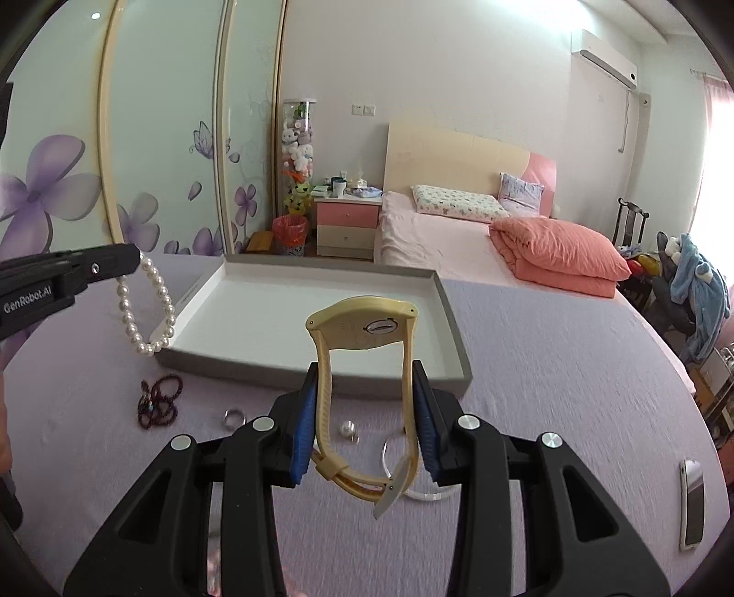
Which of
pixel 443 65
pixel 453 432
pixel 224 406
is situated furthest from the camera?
pixel 443 65

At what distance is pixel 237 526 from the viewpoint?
0.038 m

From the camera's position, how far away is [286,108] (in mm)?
1700

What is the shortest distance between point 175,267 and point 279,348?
0.983 feet

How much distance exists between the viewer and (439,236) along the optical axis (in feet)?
4.800

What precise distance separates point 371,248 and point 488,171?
1.136 m

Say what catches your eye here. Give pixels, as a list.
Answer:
- pearl bracelet [147,307]

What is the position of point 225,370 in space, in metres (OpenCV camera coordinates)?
(-0.133, 0.068, 0.239)

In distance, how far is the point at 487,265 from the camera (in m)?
1.238

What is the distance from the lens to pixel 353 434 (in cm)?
21.8

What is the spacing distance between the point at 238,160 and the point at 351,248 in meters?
1.024

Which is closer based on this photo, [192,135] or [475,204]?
[192,135]

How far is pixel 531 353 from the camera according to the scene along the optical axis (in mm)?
316

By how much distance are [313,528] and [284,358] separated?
0.568 feet

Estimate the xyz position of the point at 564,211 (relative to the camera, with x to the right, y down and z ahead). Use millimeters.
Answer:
(1871, -820, 2106)

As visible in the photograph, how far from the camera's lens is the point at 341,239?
6.683 feet

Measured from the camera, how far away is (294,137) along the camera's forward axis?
1756 millimetres

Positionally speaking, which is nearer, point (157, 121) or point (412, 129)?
point (157, 121)
